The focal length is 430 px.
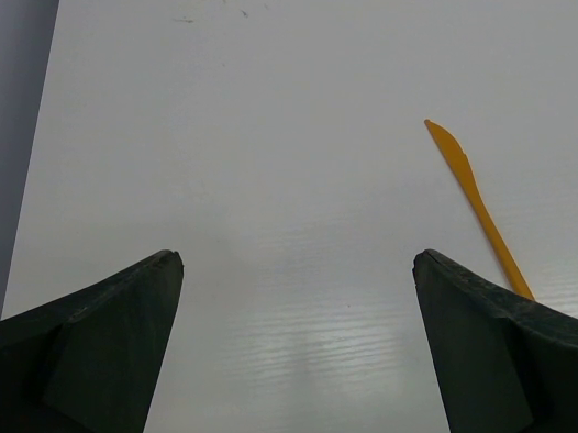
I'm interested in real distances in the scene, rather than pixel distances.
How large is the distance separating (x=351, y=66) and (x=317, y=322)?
195 mm

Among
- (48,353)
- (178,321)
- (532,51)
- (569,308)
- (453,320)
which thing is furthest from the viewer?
(532,51)

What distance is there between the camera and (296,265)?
0.916 ft

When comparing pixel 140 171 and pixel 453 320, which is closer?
pixel 453 320

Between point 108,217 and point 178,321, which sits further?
point 108,217

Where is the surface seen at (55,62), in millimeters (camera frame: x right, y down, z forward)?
(-208, -137, 389)

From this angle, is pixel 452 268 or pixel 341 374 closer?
pixel 452 268

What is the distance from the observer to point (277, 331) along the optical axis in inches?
10.47

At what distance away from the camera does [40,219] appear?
1.079ft

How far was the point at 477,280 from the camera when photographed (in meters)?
0.107

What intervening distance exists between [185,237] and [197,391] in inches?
3.94

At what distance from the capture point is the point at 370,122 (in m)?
0.308

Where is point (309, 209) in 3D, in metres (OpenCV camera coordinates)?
(0.014, -0.005, 0.292)

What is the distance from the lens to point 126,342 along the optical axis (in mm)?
112

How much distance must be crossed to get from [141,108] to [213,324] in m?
0.188

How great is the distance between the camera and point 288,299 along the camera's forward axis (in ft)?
0.892

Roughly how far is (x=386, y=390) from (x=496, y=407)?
169 millimetres

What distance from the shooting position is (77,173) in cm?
33.9

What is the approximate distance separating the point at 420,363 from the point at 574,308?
0.310ft

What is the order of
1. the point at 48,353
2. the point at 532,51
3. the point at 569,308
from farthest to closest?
the point at 532,51, the point at 569,308, the point at 48,353

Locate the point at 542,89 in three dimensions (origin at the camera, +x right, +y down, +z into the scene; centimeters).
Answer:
(18.0, -9.0, 29.3)

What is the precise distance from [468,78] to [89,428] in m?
0.312

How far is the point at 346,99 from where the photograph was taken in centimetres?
31.9
